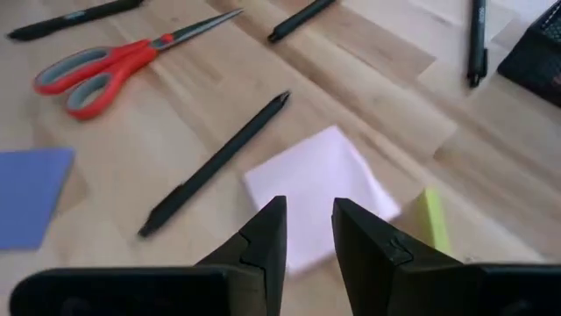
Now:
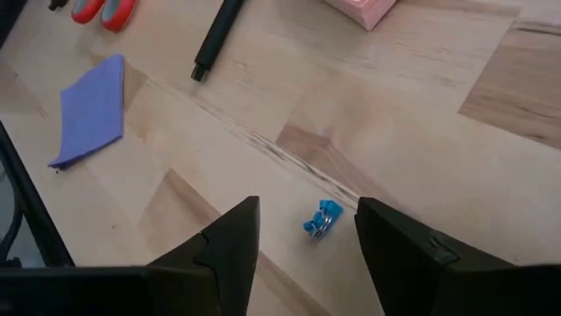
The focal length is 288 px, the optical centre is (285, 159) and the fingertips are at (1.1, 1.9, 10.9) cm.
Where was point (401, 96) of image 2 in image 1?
out of view
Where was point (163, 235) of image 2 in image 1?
out of view
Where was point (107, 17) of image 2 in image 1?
[74, 104]
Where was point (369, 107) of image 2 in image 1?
out of view
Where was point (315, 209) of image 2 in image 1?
out of view
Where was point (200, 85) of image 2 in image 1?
[142, 240]
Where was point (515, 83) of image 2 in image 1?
out of view
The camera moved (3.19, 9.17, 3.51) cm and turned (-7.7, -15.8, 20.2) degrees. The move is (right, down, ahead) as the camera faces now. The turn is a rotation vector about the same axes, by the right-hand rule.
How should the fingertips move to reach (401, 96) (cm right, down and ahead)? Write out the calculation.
Same point in image 1: out of view, so can't triangulate
Depth ≈ 11.7 cm
Right of the camera = (x − centre x) × depth ÷ focal length = (401 − 285) × 11.7 ÷ 288 = 4.7 cm
Down from the camera = (y − centre y) × depth ÷ focal length = (96 − 159) × 11.7 ÷ 288 = -2.6 cm
From the fingertips = (right, down, depth) − fingertips = (4.7, -2.6, 11.7) − (1.1, 1.9, 10.9) = (3.6, -4.5, 0.8) cm
If I closed now, would that point be between the fingertips? no
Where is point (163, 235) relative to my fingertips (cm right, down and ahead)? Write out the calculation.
Same point in image 1: out of view, so can't triangulate
Depth ≈ 16.0 cm
Right of the camera = (x − centre x) × depth ÷ focal length = (163 − 285) × 16.0 ÷ 288 = -6.8 cm
Down from the camera = (y − centre y) × depth ÷ focal length = (235 − 159) × 16.0 ÷ 288 = 4.2 cm
From the fingertips = (right, down, depth) − fingertips = (-6.8, 4.2, 16.0) − (1.1, 1.9, 10.9) = (-7.9, 2.3, 5.1) cm
If I closed now, would that point be between the fingertips? no
